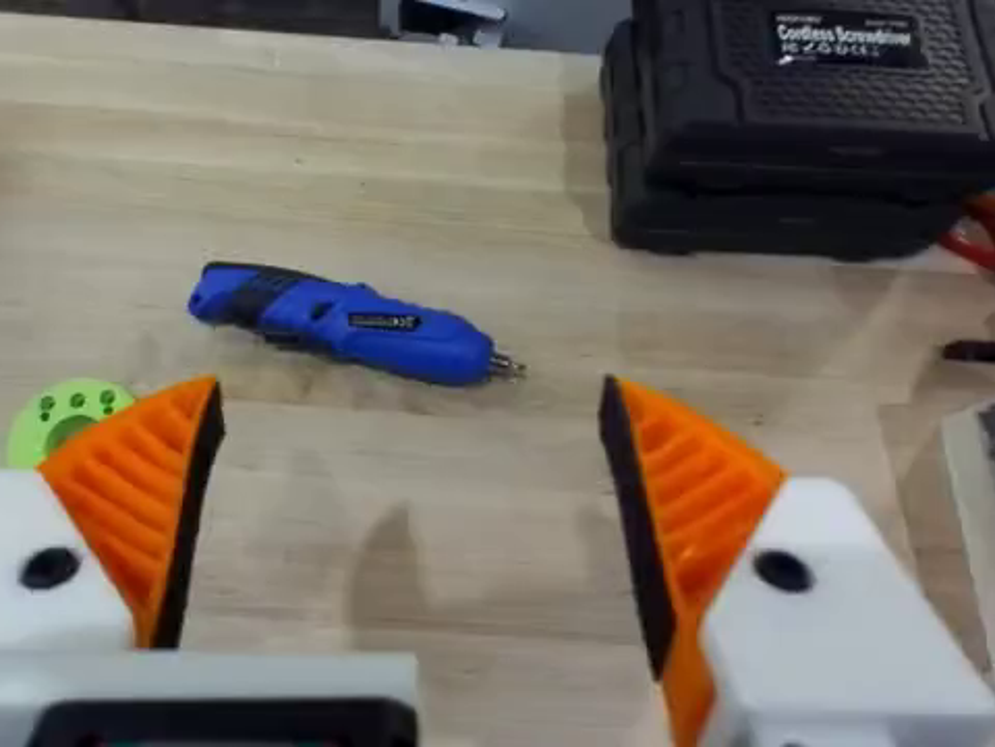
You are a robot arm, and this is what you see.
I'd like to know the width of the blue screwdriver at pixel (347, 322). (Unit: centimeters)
5.3 cm
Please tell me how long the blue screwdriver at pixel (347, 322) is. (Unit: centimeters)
22.1 cm
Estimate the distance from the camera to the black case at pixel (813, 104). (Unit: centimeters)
45.3 cm
